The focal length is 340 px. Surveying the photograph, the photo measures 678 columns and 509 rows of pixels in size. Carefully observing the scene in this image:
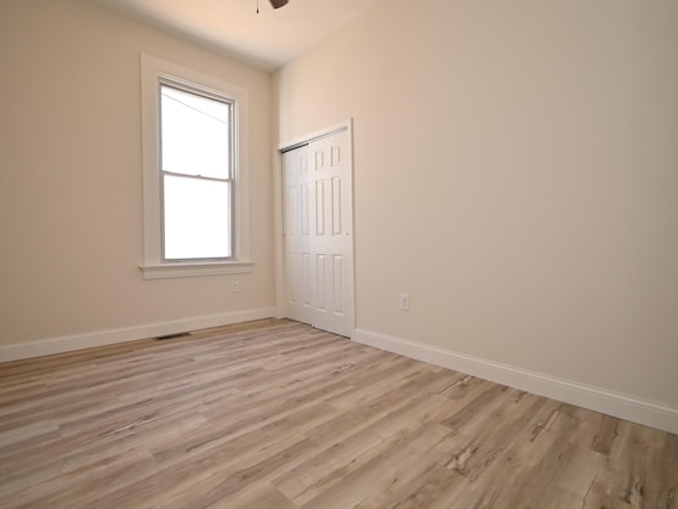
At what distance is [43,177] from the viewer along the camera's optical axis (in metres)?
2.66

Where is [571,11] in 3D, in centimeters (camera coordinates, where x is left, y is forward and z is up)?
(-130, 199, 136)

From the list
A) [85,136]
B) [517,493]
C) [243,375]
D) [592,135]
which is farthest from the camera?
[85,136]

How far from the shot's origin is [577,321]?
201cm

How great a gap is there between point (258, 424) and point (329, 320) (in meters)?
1.87

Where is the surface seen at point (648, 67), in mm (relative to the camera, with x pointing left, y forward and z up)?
(-1521, 1773, 923)

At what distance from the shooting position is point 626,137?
184 centimetres

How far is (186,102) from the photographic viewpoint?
354cm

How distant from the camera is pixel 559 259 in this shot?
206 cm

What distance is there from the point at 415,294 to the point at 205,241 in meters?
2.32

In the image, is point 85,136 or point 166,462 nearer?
point 166,462

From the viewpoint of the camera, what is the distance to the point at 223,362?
2589mm

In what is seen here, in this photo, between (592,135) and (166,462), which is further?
(592,135)

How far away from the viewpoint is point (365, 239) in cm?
313

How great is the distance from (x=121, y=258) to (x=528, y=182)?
333 cm

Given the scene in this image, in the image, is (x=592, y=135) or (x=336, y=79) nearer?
(x=592, y=135)

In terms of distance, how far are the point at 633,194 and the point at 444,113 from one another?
126 cm

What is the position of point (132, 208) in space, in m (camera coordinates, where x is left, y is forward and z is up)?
(1.96, 3.14, 0.44)

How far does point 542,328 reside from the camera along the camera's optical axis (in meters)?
2.13

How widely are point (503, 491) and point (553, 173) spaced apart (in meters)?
1.68

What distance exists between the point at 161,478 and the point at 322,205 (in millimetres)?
2714

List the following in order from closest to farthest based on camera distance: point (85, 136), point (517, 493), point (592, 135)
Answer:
point (517, 493)
point (592, 135)
point (85, 136)

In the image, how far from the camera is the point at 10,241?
2523mm
